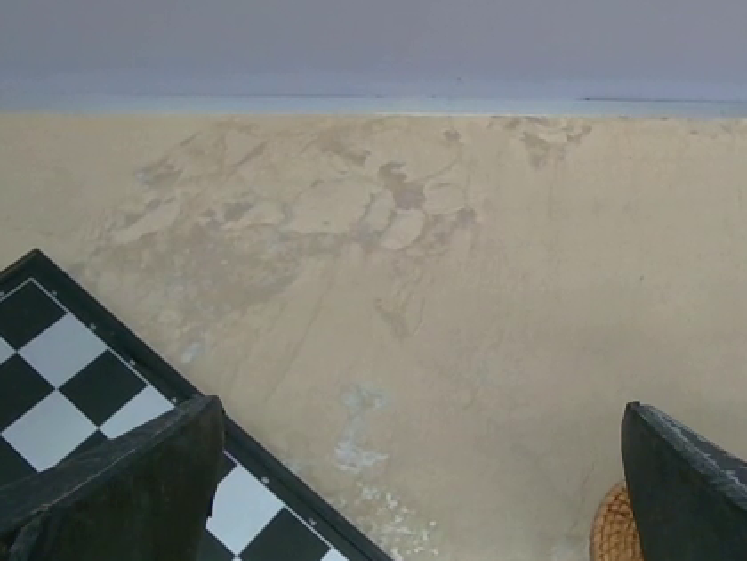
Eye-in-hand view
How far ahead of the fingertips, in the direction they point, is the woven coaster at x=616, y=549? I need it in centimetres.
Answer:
Ignoring sideways offset, the woven coaster at x=616, y=549 is ahead of the fingertips along the tool axis by 8.7 centimetres.
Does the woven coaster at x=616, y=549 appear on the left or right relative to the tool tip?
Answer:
Horizontally, the woven coaster at x=616, y=549 is offset from the gripper to the right.
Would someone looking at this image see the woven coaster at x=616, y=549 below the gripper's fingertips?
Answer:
Yes.
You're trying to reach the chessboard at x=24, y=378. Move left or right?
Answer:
The side of the gripper that the chessboard at x=24, y=378 is on is the left.
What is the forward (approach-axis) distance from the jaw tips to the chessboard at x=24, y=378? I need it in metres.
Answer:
Ignoring sideways offset, the chessboard at x=24, y=378 is ahead of the fingertips along the tool axis by 0.151 metres.
